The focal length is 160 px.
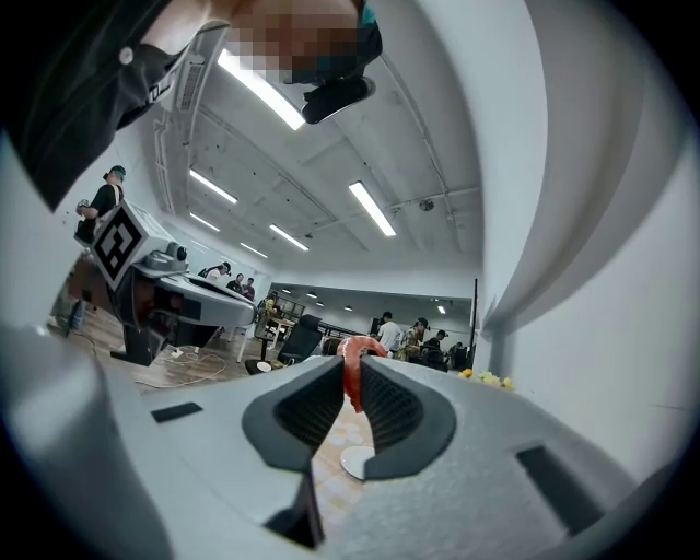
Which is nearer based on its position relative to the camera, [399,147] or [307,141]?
[399,147]

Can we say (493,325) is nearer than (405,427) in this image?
No

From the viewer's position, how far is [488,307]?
139.7 centimetres

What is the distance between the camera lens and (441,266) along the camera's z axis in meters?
3.152

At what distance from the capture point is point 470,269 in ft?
8.981

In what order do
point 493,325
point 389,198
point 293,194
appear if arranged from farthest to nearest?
point 293,194 → point 389,198 → point 493,325

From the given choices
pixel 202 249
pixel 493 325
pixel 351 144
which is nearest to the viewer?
pixel 493 325

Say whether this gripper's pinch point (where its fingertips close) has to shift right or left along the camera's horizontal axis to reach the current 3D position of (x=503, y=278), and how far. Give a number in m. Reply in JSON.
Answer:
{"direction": "right", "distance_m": 0.893}

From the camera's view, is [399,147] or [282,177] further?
[282,177]

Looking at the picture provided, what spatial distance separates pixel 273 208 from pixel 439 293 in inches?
186.39

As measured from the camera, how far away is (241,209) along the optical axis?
4.822 meters

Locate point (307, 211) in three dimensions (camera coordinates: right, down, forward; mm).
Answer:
(-1095, -1684, 3991)

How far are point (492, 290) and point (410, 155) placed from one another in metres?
1.802

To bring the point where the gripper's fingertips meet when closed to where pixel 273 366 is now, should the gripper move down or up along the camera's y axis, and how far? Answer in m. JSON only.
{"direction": "down", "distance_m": 0.912}

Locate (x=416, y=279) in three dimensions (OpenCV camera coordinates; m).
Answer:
(1.405, 0.043, 3.411)

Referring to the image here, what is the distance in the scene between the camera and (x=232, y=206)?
473.8cm

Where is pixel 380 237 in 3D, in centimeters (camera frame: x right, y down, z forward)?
(70.6, -95.5, 388.7)

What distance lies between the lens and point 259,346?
3726mm

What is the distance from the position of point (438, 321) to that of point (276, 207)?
269.01 inches

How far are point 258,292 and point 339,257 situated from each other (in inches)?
149.70

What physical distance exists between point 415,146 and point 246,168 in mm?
3504

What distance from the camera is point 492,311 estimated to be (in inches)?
42.85

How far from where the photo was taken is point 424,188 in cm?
210.5

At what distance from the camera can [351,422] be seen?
0.546 m

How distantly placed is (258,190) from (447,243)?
4.639 metres

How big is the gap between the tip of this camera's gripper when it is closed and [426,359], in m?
1.520

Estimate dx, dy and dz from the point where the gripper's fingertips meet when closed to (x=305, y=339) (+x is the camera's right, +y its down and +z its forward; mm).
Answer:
(-523, 679, 1734)
